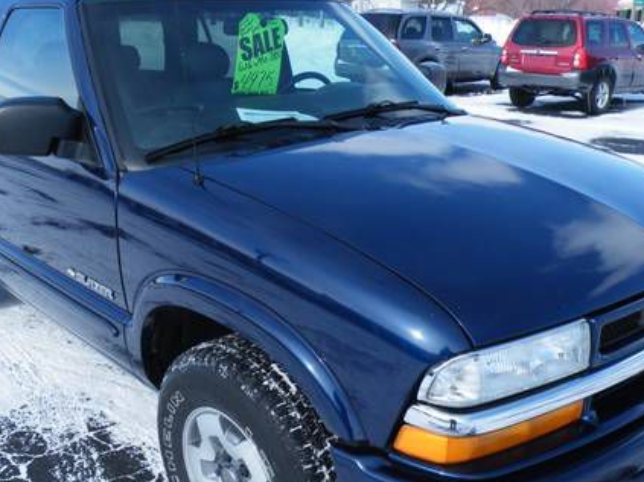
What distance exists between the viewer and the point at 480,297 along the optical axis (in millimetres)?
1792

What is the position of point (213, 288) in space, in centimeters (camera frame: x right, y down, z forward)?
(-32, 14, 214)

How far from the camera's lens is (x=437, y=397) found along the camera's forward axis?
1.73 m

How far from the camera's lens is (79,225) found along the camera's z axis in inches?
110

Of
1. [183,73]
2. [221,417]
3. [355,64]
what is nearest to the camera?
[221,417]

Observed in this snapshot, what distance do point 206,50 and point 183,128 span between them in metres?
0.41

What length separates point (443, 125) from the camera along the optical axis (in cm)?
302

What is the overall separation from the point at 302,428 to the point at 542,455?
613 millimetres

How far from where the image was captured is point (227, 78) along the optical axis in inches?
110

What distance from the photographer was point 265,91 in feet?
9.23

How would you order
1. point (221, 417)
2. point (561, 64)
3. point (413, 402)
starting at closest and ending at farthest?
point (413, 402)
point (221, 417)
point (561, 64)

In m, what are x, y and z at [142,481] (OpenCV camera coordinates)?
(-0.71, 0.95, 2.86)

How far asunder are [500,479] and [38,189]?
216 cm

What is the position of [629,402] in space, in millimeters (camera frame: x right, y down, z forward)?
(859, 451, 2034)

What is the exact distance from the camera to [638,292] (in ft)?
6.53

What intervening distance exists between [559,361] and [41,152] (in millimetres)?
1879

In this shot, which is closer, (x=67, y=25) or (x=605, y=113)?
(x=67, y=25)

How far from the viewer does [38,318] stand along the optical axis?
4.36 meters

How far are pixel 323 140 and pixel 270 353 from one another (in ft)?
3.19

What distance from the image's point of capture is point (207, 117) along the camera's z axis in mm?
2659

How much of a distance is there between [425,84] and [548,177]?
3.75ft

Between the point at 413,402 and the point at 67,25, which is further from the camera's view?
the point at 67,25

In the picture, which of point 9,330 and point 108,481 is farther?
point 9,330
